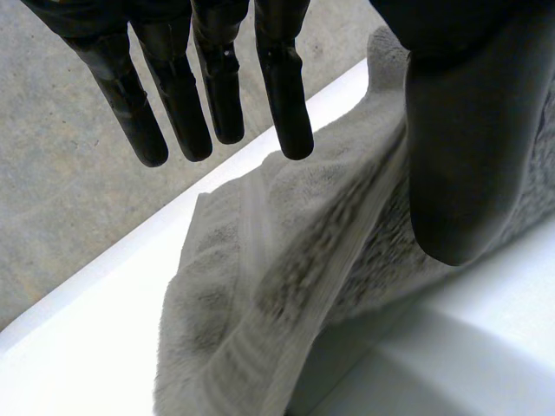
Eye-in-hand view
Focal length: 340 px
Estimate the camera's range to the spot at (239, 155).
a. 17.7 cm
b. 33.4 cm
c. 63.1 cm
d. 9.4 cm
c
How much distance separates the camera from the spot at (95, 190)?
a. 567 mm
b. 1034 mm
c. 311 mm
a
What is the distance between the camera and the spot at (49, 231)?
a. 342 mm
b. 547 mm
b
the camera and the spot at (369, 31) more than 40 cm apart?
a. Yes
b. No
a
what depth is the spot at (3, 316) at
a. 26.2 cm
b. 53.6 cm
b
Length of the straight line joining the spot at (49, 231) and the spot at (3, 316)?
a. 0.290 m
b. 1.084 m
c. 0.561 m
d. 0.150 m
d
